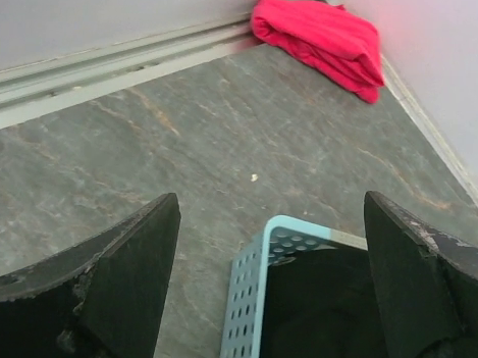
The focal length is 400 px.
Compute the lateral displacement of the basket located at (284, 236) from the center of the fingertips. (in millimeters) 10 mm right.
